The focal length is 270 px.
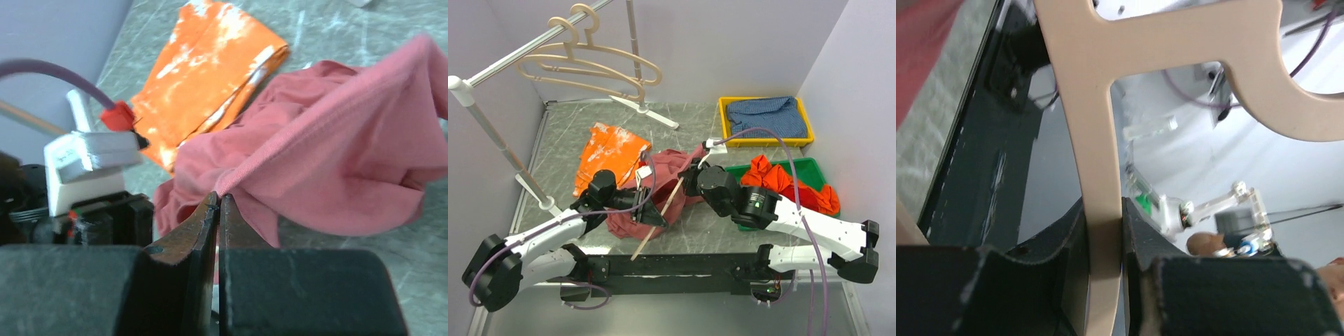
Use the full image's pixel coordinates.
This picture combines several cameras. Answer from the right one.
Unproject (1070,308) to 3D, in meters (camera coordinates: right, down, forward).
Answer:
(-0.013, 0.038, 0.074)

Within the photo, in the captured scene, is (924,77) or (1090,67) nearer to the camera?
(1090,67)

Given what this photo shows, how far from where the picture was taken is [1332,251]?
2.013 meters

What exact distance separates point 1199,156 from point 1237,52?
4.717 feet

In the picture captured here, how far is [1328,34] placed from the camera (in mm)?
854

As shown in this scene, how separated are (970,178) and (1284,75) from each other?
0.323 m

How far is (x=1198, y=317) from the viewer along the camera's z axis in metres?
0.029

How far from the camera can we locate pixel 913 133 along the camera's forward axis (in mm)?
268

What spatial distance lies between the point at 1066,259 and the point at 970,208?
11.20 inches

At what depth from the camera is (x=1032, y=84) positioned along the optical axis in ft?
1.517

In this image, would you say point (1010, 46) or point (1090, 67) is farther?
point (1010, 46)

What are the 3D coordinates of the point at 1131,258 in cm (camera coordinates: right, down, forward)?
(0.3, 2.3, 7.1)

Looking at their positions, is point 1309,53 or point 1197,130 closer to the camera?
point 1309,53

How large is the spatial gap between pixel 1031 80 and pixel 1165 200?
749 mm

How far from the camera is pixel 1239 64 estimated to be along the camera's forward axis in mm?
86

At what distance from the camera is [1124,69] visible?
8.6cm

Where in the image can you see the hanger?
(1086, 126)

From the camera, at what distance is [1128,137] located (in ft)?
2.913
